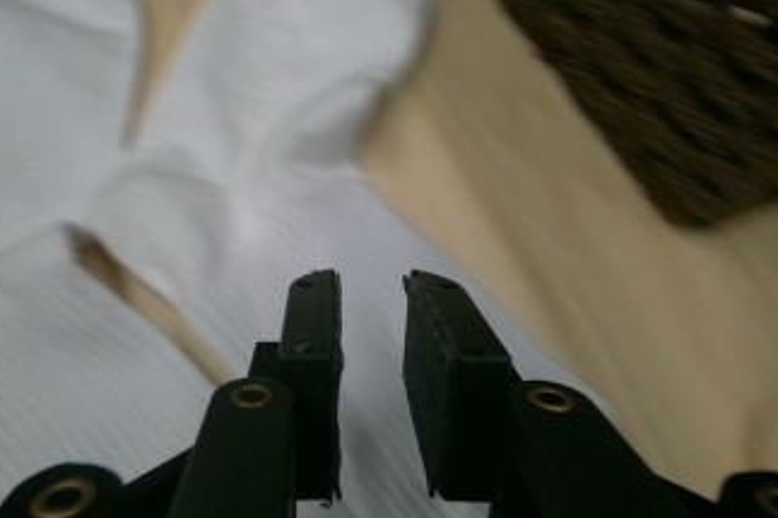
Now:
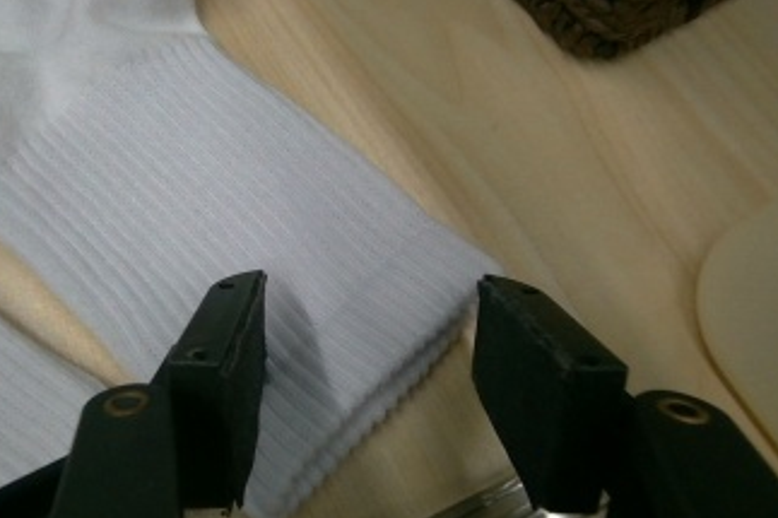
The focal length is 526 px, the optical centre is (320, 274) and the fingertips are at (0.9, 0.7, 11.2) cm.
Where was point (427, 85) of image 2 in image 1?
[550, 237]
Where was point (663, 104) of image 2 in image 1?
[740, 275]
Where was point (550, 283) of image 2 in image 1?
[635, 415]
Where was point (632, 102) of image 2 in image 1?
[715, 270]
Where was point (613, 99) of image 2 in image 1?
[699, 265]
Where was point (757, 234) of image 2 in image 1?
out of view
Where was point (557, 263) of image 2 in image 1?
[643, 400]
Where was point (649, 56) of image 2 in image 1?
[731, 231]
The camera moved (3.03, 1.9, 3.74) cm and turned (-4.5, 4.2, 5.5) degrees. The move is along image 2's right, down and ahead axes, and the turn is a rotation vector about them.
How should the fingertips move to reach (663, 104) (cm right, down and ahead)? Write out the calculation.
Same point in image 1: (740, 275)
Lens distortion: small
Without the rotation = (740, 275) rotated by (4.5, -4.2, -5.5) degrees = (679, 198)
Shift in y = 198 − 104 = 94 px
Pixels from centre = 198 − 274 = -76 px
Depth = (focal length × move down − pixels from centre × move ahead) ÷ shift = (526 × 1.9 − (-76) × 3.74) ÷ 94 = (999.4 − (-284.24)) ÷ 94 = 1283.64 ÷ 94 = 13.7 cm
Right of the camera ≈ 9.1 cm
Down from the camera ≈ -4.5 cm
From the fingertips = (right, down, depth) − fingertips = (9.1, -4.5, 13.7) − (0.9, 0.7, 11.2) = (8.2, -5.2, 2.5) cm
Between the fingers? no
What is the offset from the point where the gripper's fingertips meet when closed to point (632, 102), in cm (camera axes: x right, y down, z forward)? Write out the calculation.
Same point in image 1: (715, 270)
Lens distortion: small
Without the rotation = (715, 270) rotated by (4.5, -4.2, -5.5) degrees = (656, 195)
Shift in y = 195 − 102 = 93 px
Pixels from centre = 195 − 274 = -79 px
Depth = (focal length × move down − pixels from centre × move ahead) ÷ shift = (526 × 1.9 − (-79) × 3.74) ÷ 93 = (999.4 − (-295.46)) ÷ 93 = 1294.86 ÷ 93 = 13.9 cm
Right of the camera = (x − centre x) × depth ÷ focal length = (632 − 320) × 13.9 ÷ 526 = 8.2 cm
Down from the camera = (y − centre y) × depth ÷ focal length = (102 − 274) × 13.9 ÷ 526 = -4.5 cm
From the fingertips = (right, down, depth) − fingertips = (8.2, -4.5, 13.9) − (0.9, 0.7, 11.2) = (7.3, -5.2, 2.7) cm
Between the fingers? no
